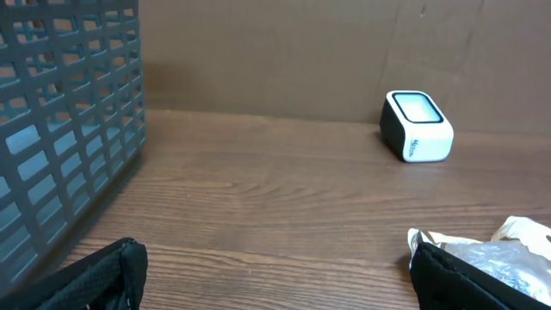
The grey basket @ (73, 111) within 4 inches of the fingers' ends?
(1) Yes
(2) No
Answer:
(2)
